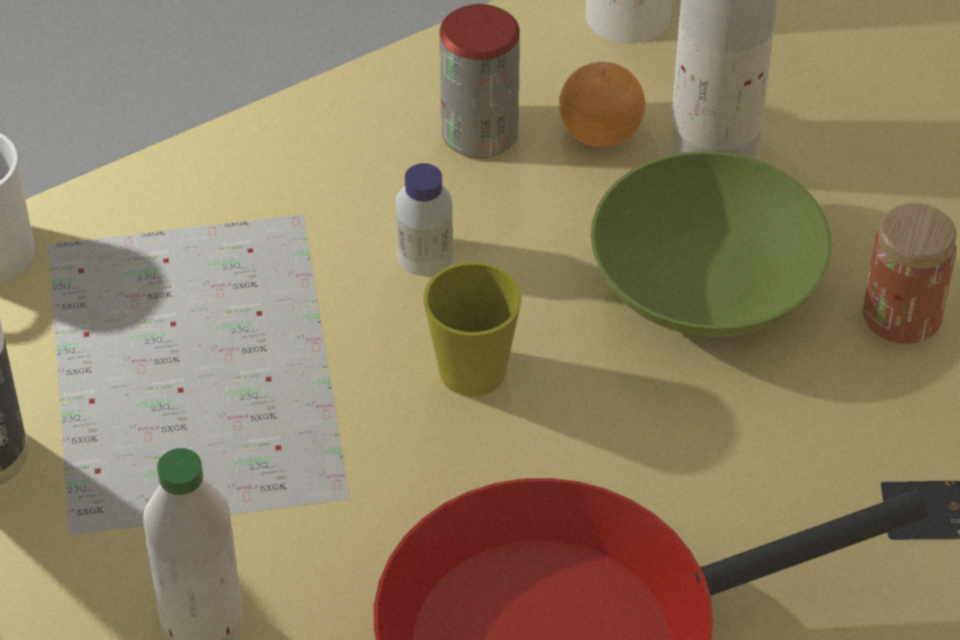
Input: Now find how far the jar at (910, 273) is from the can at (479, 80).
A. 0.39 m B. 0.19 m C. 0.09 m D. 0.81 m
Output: A
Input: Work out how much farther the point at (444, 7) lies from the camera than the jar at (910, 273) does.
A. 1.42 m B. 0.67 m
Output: A
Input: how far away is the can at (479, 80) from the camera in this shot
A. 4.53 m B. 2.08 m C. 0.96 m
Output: B
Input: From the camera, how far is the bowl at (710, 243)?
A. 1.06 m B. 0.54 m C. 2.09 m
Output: C
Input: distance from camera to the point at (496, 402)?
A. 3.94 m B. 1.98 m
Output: B
